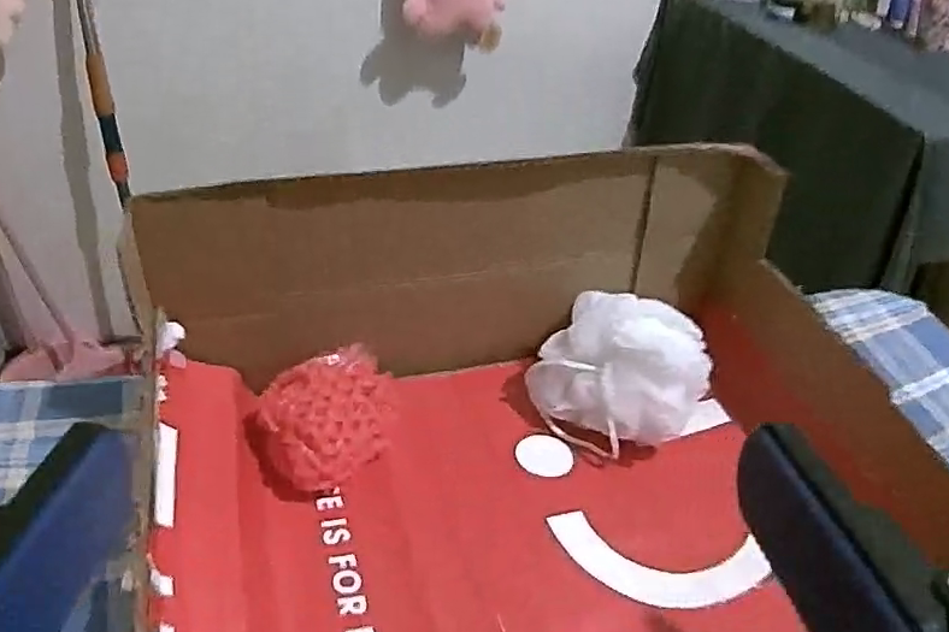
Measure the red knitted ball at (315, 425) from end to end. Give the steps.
Actual span: about 7.8 cm
Endpoints: (264, 466), (382, 373)
Apparent span = sqrt((382 - 264)^2 + (466 - 373)^2) = 150 px
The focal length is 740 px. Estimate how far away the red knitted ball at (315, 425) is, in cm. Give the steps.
Depth = focal length * actual span / apparent span = 740 * 7.8 / 150 = 38.5 cm
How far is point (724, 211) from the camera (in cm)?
43.5
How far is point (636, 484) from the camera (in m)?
0.37
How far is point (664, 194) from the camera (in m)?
0.42
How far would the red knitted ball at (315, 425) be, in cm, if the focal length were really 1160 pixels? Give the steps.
Depth = focal length * actual span / apparent span = 1160 * 7.8 / 150 = 60.3 cm
